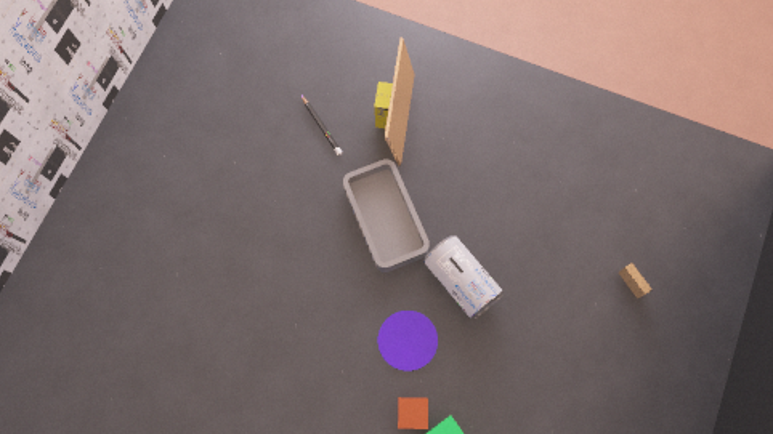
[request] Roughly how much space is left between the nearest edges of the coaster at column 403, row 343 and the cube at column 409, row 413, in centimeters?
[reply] 4.3 cm
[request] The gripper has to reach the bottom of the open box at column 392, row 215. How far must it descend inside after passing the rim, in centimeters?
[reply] 2.6 cm
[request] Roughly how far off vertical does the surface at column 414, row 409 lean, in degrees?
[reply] 90°
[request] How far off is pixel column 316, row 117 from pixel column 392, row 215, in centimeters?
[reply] 22.1 cm
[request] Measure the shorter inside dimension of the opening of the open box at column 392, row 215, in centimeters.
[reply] 7.5 cm
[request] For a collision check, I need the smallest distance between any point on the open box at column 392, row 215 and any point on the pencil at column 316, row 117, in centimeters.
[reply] 4.7 cm
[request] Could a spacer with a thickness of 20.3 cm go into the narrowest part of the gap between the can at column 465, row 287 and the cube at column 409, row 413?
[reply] No
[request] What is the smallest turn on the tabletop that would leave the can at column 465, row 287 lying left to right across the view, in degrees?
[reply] 52°
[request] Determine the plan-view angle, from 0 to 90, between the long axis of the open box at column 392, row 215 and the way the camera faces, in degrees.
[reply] 20°
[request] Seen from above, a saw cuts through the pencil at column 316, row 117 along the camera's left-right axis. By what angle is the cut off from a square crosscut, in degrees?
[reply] 30°
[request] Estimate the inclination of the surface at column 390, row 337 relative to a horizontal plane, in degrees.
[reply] 0°
